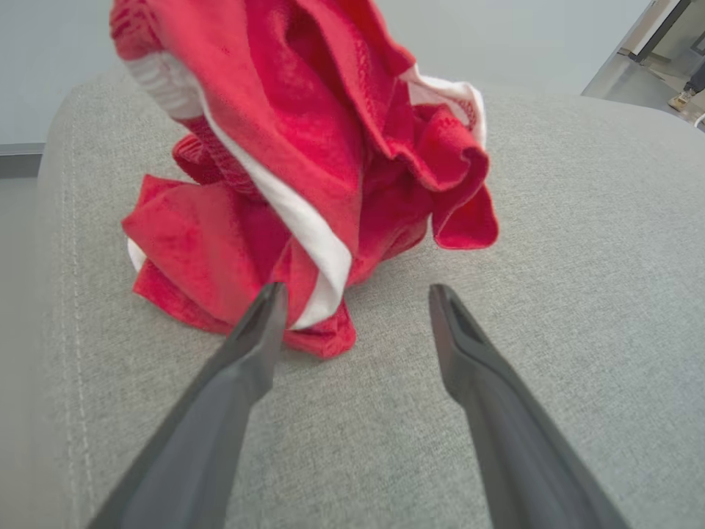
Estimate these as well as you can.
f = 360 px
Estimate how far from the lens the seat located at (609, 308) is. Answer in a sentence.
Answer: The seat located at (609, 308) is at a depth of 239 millimeters.
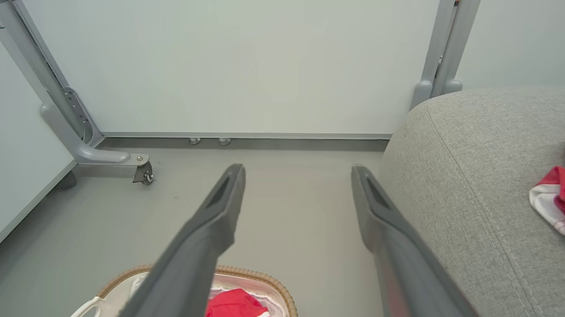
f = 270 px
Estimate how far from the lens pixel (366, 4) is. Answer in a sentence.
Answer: Pixel (366, 4) is at a depth of 636 millimeters.
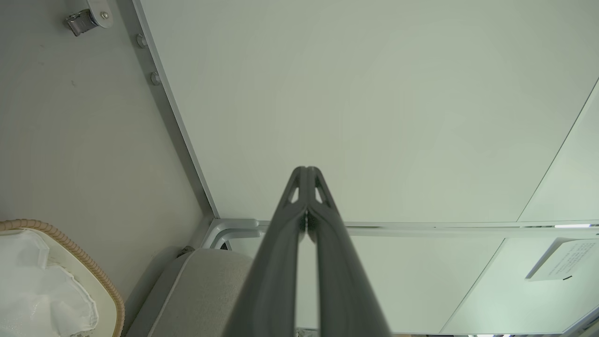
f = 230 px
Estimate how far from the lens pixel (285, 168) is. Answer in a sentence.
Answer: Pixel (285, 168) is at a depth of 564 millimeters.
